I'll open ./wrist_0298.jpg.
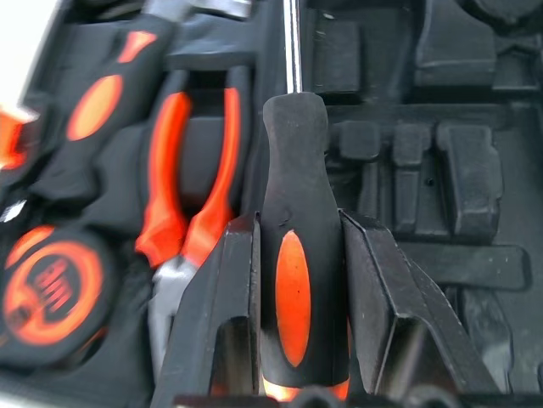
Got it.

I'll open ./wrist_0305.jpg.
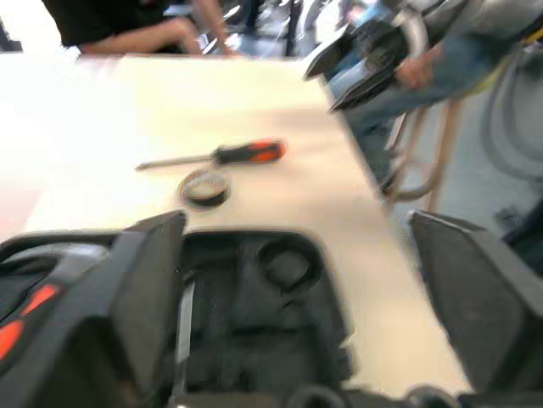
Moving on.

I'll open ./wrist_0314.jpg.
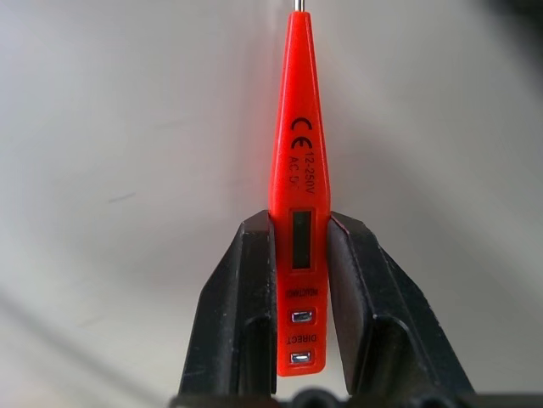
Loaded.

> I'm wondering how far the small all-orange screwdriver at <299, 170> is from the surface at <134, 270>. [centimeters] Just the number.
5.9
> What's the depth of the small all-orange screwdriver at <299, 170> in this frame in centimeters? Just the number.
8.6
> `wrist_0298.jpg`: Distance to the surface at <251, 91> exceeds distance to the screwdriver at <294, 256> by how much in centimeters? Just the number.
7.7
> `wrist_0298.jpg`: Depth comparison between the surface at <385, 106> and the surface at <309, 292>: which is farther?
surface at <385, 106>
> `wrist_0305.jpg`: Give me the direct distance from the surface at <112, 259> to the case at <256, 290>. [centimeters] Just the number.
20.0
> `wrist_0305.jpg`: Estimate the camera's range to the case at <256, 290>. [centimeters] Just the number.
26.8
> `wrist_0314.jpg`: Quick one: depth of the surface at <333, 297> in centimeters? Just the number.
8.6
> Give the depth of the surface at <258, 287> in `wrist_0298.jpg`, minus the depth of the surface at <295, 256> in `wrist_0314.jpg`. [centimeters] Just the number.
-2.2
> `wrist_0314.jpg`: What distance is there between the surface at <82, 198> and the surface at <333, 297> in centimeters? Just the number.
7.7
